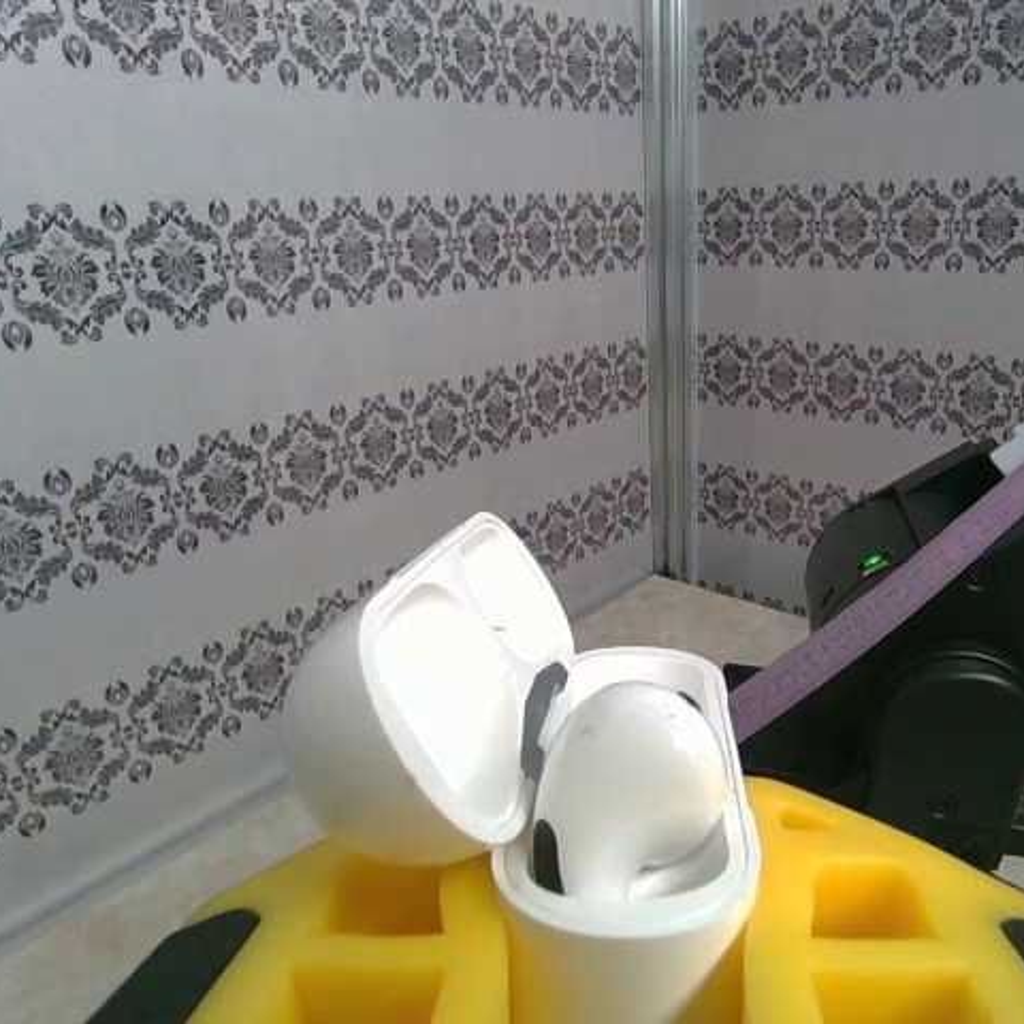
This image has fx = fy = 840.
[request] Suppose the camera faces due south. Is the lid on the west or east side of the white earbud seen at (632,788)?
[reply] East
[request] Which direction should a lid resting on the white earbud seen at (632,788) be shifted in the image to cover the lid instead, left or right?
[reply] Left
